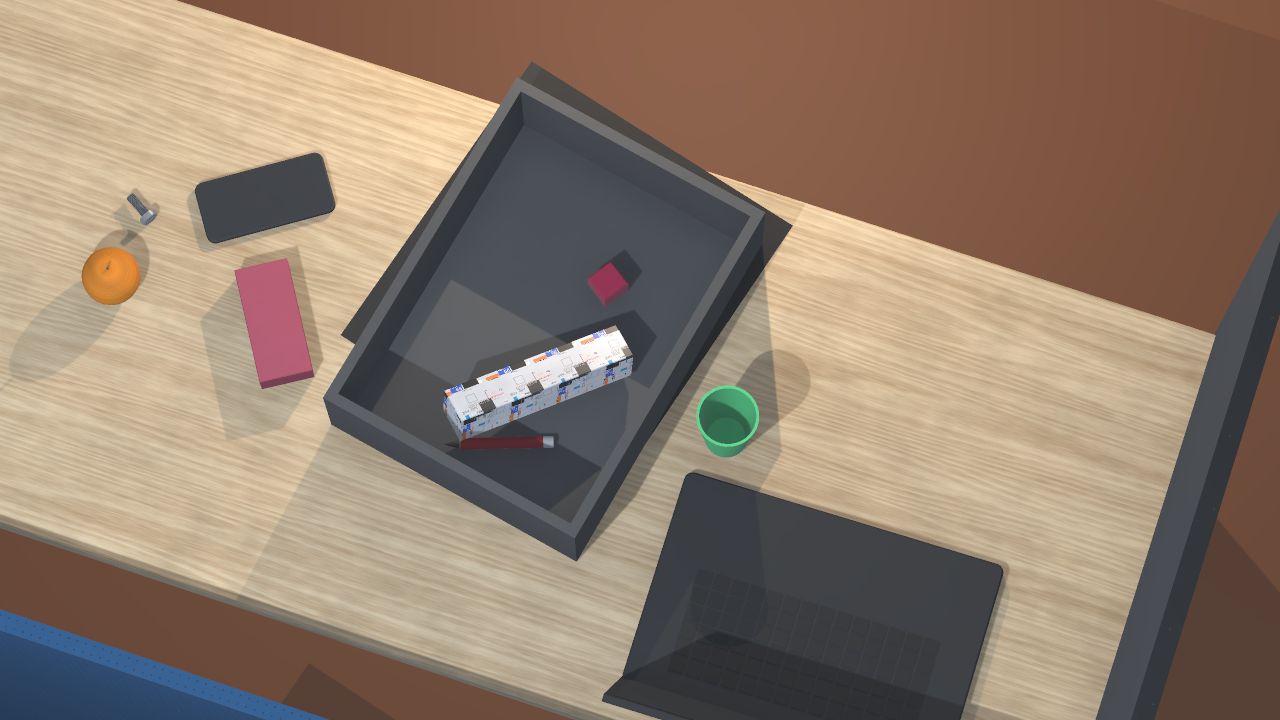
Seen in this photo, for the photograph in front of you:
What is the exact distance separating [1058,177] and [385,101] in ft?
3.289

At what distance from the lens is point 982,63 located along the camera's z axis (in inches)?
203.32

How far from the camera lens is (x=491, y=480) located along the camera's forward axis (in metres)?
4.286

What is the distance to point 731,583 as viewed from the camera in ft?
14.335

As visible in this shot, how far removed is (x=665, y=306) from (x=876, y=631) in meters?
0.417

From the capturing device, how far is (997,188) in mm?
5124

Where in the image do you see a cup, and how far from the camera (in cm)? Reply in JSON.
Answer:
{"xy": [727, 420], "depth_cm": 442.1}

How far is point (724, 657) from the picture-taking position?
4349 millimetres

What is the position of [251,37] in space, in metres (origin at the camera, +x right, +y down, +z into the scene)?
(-0.422, -0.350, 4.531)

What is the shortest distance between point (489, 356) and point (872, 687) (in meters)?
0.539

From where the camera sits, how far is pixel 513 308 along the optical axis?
445.2 cm

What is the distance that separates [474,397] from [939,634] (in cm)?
54.5

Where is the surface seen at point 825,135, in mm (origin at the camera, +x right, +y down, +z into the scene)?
(229, -277, 5141)

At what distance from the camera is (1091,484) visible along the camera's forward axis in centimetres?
440.7

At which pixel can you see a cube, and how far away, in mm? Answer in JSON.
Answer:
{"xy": [608, 284], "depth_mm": 4427}

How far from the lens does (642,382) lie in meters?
4.432
